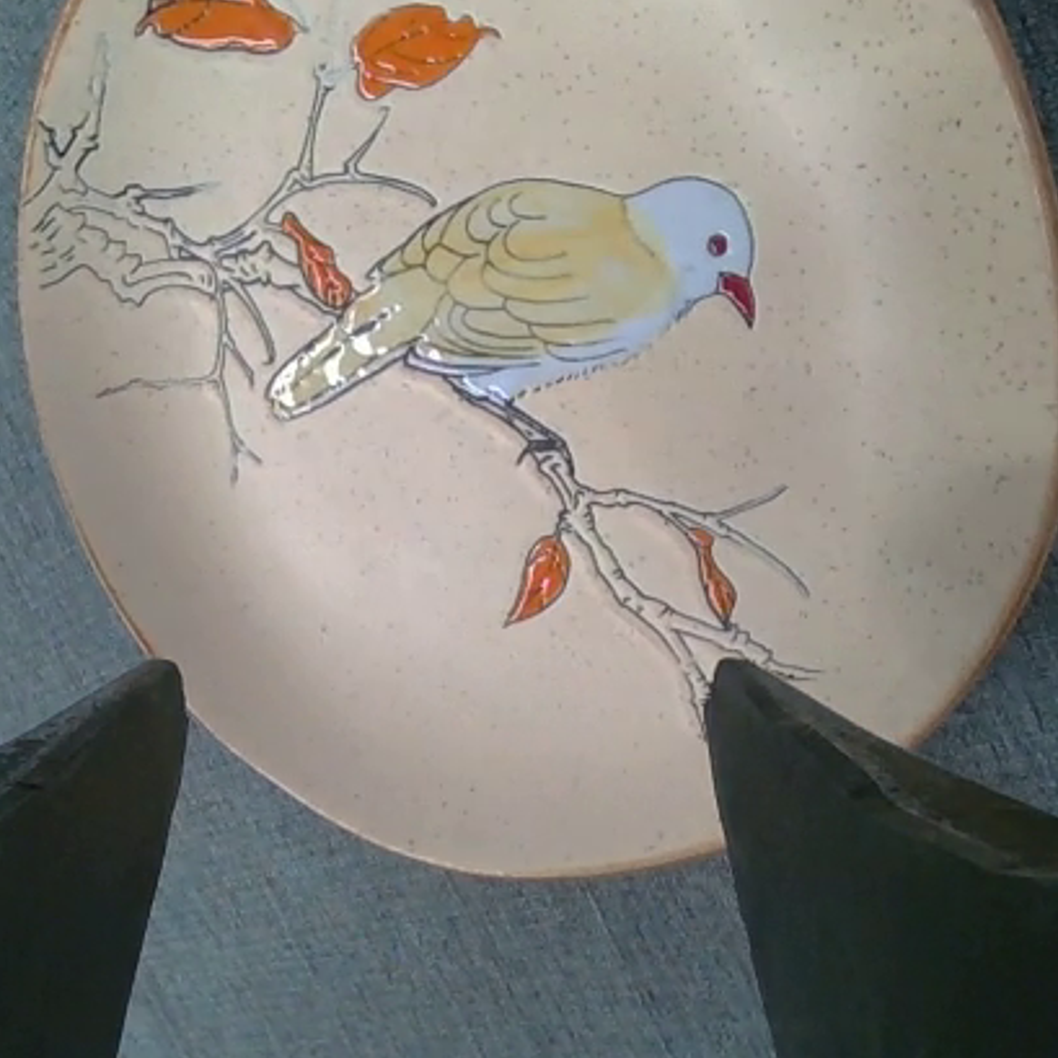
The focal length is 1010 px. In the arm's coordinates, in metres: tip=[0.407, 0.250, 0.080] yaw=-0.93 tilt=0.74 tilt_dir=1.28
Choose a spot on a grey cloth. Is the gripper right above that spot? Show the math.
Grey cloth: at (358, 1017)
Spot straight below the gripper: (575, 577)
Error right in the picture ≈ -0.062 m
Error up in the picture ≈ -0.142 m
Picture right, in the arm's axes = (cos(yaw), sin(yaw)) = (cos(-0.93), sin(-0.93)) = (0.598, -0.802)
Picture up, in the arm's axes = (-sin(yaw), cos(yaw)) = (0.802, 0.598)
Move = error right * picture right + error up * picture up = -0.062 * (0.598, -0.802) + (-0.142) * (0.802, 0.598) = (-0.151, -0.035) m
New position = tip + move = (0.407, 0.250) + (-0.151, -0.035) = (0.256, 0.215) m
Length of the move = sqrt((-0.151)^2 + (-0.035)^2) = 0.155 m
Lined up (within 0.02 m)? 0.155 >= 0.02, so no
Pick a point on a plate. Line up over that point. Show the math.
Plate: at (536, 332)
Spot straight below the gripper: (575, 577)
Error right in the picture ≈ -0.010 m
Error up in the picture ≈ 0.045 m
Picture right, in the arm's axes = (cos(yaw), sin(yaw)) = (cos(-0.93), sin(-0.93)) = (0.598, -0.802)
Picture up, in the arm's axes = (-sin(yaw), cos(yaw)) = (0.802, 0.598)
Move = error right * picture right + error up * picture up = -0.010 * (0.598, -0.802) + 0.045 * (0.802, 0.598) = (0.030, 0.035) m
New position = tip + move = (0.407, 0.250) + (0.030, 0.035) = (0.437, 0.285) m
Length of the move = sqrt(0.030^2 + 0.035^2) = 0.046 m
Lined up already (within 0.02 m)? 0.046 >= 0.02, so no
